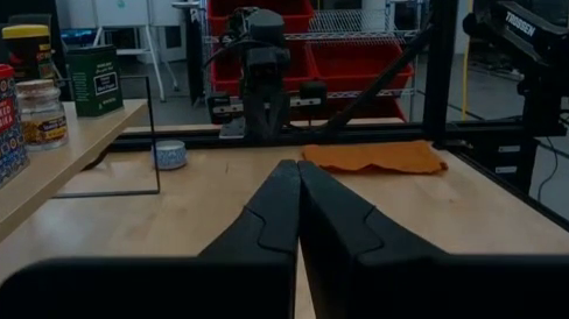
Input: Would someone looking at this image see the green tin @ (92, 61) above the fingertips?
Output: yes
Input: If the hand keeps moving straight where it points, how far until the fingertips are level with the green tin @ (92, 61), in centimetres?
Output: approximately 33.5 centimetres
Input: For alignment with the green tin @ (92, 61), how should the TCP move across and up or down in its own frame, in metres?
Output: left: 0.212 metres / down: 0.037 metres
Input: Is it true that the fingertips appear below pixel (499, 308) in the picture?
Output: no
